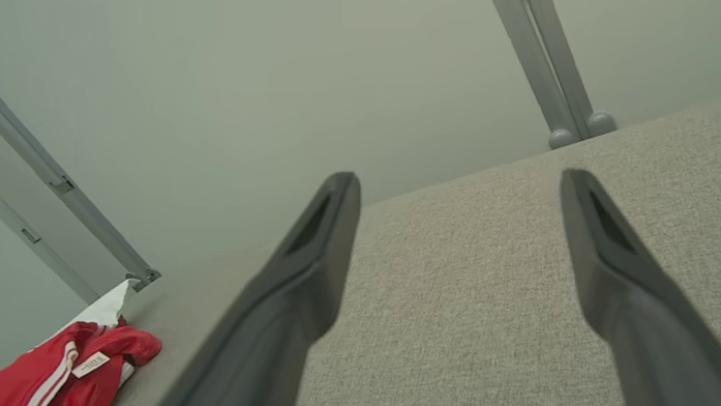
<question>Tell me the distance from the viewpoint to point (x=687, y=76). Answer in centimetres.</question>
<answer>Roughly 59.6 centimetres.</answer>
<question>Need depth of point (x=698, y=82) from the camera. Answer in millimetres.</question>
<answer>The camera is 596 millimetres from point (x=698, y=82).</answer>
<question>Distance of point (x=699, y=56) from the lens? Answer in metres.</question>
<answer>The depth is 0.577 metres.</answer>
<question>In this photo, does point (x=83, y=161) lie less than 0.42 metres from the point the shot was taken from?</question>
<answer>No.</answer>
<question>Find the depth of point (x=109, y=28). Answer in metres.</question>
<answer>Somewhere near 0.787 metres.</answer>
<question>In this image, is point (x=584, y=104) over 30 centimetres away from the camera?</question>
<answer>Yes.</answer>
